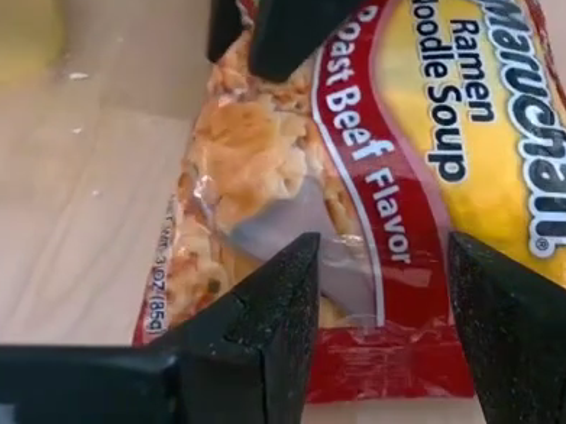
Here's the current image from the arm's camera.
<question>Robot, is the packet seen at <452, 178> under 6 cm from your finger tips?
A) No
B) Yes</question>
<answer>B</answer>
